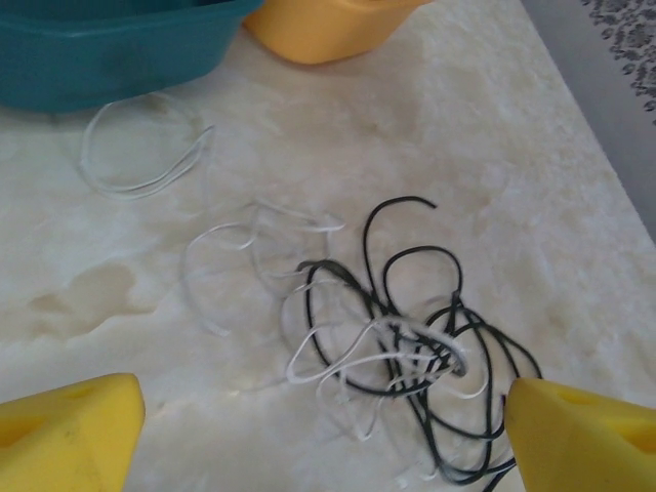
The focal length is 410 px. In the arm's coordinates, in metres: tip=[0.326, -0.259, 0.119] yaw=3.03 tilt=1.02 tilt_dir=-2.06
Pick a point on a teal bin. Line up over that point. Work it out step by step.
Teal bin: at (74, 55)
Where the gripper would land: (201, 419)
Offset right in the image ≈ -0.079 m
Offset up in the image ≈ 0.120 m
Image right, in the arm's axes = (cos(yaw), sin(yaw)) = (cos(3.03), sin(3.03)) = (-0.994, 0.111)
Image up, in the arm's axes = (-sin(yaw), cos(yaw)) = (-0.111, -0.994)
Move = offset right · image right + offset up · image up = -0.079 · (-0.994, 0.111) + 0.120 · (-0.111, -0.994) = (0.065, -0.128) m
Target = tip + move = (0.326, -0.259) + (0.065, -0.128) = (0.391, -0.387) m
Length of the move = √(0.065² + (-0.128)²) = 0.144 m
Lined up already (within 0.02 m)? 0.144 ≥ 0.02, so no
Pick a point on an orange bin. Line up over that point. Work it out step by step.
Orange bin: at (305, 31)
Where the gripper would land: (201, 419)
Offset right in the image ≈ 0.023 m
Offset up in the image ≈ 0.221 m
Image right, in the arm's axes = (cos(yaw), sin(yaw)) = (cos(3.03), sin(3.03)) = (-0.994, 0.111)
Image up, in the arm's axes = (-sin(yaw), cos(yaw)) = (-0.111, -0.994)
Move = offset right · image right + offset up · image up = 0.023 · (-0.994, 0.111) + 0.221 · (-0.111, -0.994) = (-0.047, -0.217) m
Target = tip + move = (0.326, -0.259) + (-0.047, -0.217) = (0.279, -0.476) m
Length of the move = √((-0.047)² + (-0.217)²) = 0.222 m
Lined up already (within 0.02 m)? 0.222 ≥ 0.02, so no
